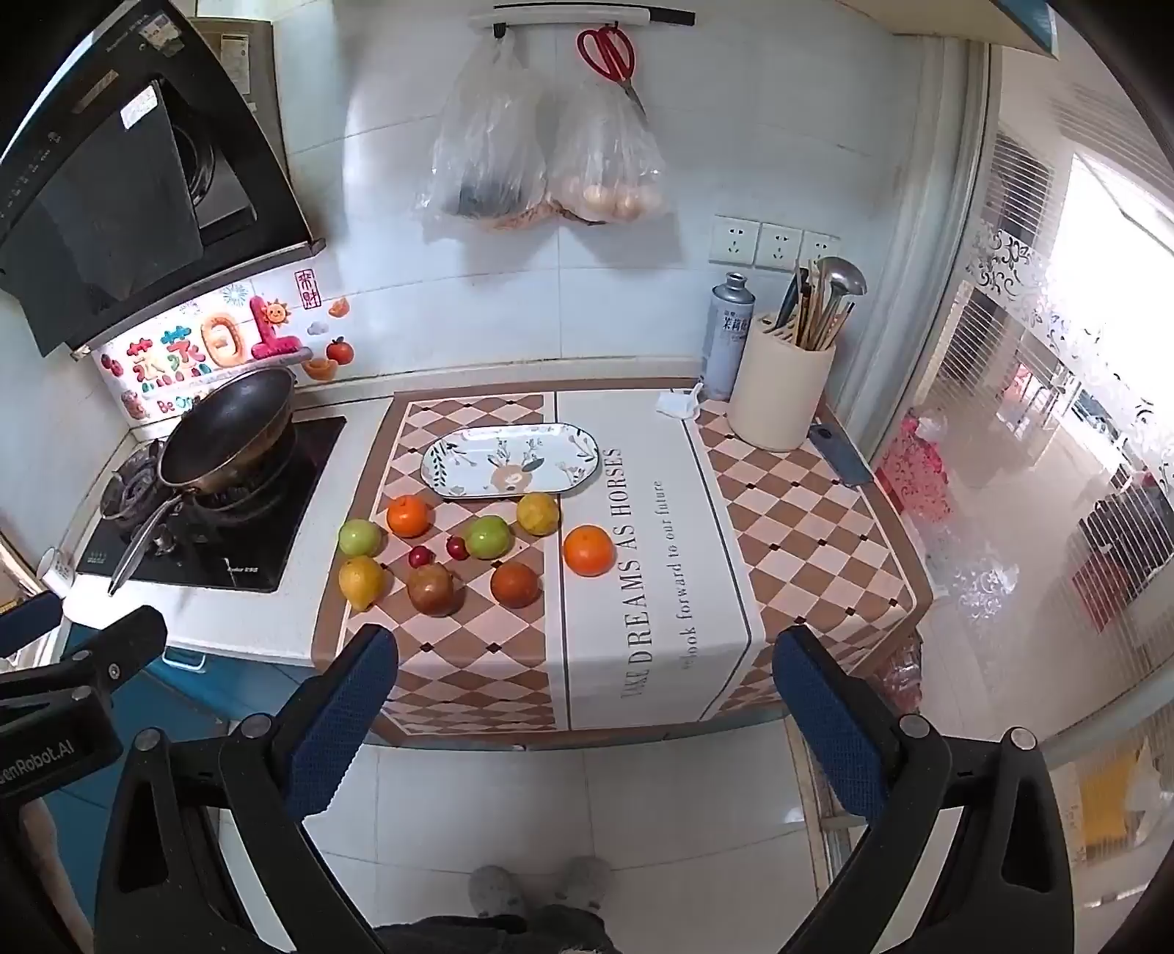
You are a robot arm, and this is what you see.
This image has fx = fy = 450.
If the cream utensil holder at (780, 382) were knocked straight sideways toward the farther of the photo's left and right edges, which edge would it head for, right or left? left
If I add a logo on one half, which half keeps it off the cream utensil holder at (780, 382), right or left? left
